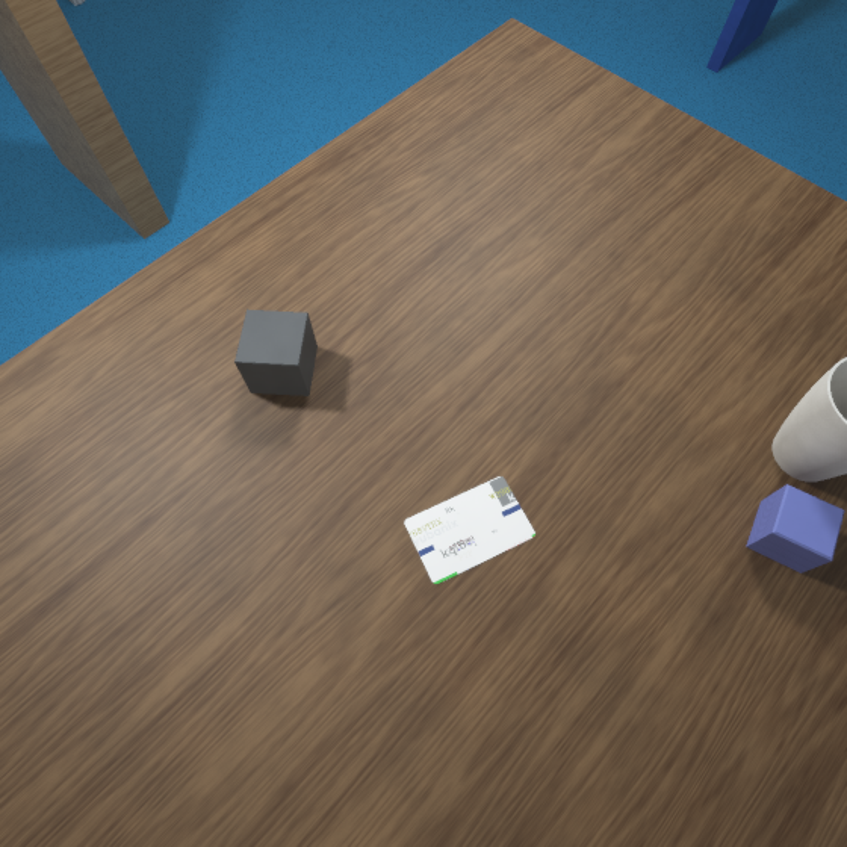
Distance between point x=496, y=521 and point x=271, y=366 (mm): 210 mm
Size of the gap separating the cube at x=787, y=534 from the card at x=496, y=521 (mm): 156 mm
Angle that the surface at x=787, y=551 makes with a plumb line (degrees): 0°
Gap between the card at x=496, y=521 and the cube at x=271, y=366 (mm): 135 mm
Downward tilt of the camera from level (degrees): 64°
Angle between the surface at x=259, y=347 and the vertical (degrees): 90°
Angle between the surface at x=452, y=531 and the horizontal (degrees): 0°
